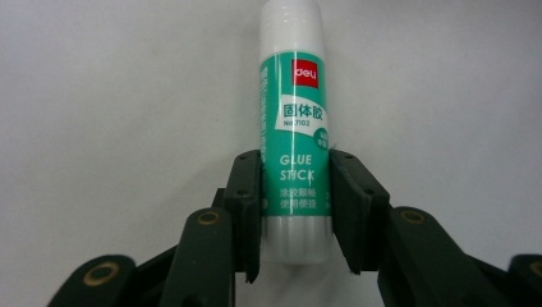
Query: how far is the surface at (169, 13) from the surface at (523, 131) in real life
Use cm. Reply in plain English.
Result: My estimate is 17.1 cm.
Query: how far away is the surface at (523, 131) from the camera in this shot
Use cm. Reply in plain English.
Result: 12.2 cm, roughly.
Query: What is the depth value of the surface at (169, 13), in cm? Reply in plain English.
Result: The camera is 13.2 cm from the surface at (169, 13).
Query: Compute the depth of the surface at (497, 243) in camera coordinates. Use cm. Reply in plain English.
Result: It's about 11.0 cm away.
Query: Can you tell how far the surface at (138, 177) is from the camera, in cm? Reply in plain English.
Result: It's roughly 11.3 cm from the lens.
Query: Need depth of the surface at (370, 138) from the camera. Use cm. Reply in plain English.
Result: It's roughly 12.0 cm from the lens.
